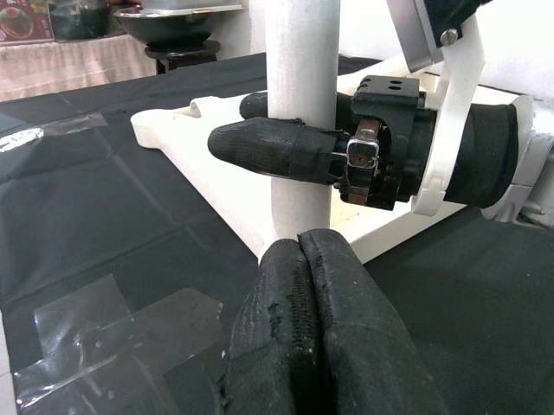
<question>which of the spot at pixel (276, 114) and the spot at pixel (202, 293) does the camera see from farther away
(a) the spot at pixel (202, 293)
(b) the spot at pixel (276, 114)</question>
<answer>a</answer>
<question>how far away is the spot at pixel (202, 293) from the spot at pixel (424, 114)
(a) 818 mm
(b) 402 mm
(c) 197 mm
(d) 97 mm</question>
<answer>c</answer>
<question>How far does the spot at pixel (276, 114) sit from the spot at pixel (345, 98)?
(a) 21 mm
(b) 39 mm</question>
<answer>b</answer>
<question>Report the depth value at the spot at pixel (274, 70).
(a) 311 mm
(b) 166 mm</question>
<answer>b</answer>
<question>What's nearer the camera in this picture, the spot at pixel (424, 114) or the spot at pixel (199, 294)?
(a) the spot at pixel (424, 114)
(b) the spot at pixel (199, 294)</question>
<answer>a</answer>
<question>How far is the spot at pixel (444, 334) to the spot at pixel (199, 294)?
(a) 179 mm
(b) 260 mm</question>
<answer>a</answer>
